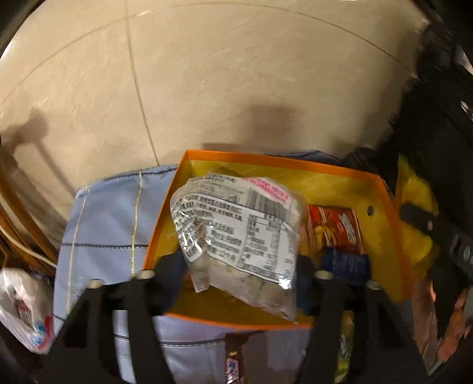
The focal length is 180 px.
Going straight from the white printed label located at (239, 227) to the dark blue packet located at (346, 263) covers 22.2 cm.
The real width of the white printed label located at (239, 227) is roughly 6.2 cm.
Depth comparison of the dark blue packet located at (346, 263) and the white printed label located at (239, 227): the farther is the dark blue packet.
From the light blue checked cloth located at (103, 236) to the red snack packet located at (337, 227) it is 40.6 cm.
